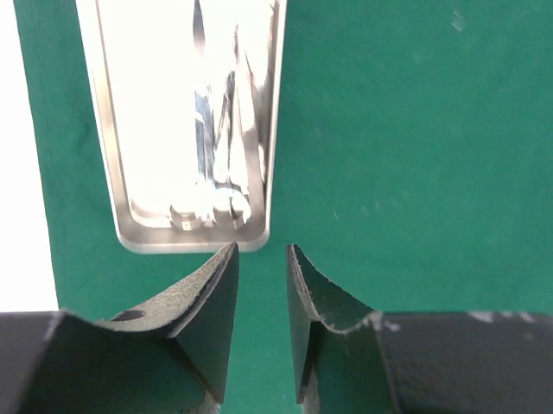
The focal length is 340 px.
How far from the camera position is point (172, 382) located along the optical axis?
0.198 ft

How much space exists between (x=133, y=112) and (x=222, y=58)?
5.8 centimetres

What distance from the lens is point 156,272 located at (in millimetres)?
240

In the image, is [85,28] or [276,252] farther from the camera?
[276,252]

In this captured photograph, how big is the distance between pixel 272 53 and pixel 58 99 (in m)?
0.117

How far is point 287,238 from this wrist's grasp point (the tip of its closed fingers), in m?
0.093

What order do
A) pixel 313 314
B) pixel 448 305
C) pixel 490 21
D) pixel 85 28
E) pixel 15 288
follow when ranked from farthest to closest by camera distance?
1. pixel 448 305
2. pixel 15 288
3. pixel 490 21
4. pixel 85 28
5. pixel 313 314

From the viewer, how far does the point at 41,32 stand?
0.541 ft

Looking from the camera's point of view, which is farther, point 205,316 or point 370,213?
point 370,213

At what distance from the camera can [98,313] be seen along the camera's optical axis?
0.820ft

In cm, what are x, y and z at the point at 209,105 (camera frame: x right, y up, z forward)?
(-3.7, 6.0, 19.2)

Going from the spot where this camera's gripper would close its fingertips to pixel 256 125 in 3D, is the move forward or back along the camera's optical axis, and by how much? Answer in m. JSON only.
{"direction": "forward", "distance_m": 0.051}

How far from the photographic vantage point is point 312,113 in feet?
0.665

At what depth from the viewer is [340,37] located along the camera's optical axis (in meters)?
0.185

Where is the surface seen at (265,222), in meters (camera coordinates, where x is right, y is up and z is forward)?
(-0.006, -0.008, 0.231)

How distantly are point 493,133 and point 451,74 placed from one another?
0.178 feet

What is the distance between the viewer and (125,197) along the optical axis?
0.688 ft

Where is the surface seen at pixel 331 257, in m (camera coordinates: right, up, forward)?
(0.042, -0.035, 0.254)

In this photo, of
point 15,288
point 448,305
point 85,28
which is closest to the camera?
point 85,28

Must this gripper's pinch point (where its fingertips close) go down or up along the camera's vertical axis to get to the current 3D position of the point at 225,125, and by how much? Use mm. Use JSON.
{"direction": "up", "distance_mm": 67}

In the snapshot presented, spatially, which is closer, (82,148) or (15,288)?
(82,148)

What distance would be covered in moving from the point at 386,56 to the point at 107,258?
21.7cm

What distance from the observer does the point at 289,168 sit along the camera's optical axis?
217 millimetres

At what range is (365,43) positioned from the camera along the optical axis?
0.188 m

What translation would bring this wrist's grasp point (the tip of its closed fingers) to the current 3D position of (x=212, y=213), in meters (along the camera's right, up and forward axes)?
(-0.036, 0.015, 0.072)

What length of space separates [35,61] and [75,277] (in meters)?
0.138

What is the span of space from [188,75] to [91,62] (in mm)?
49
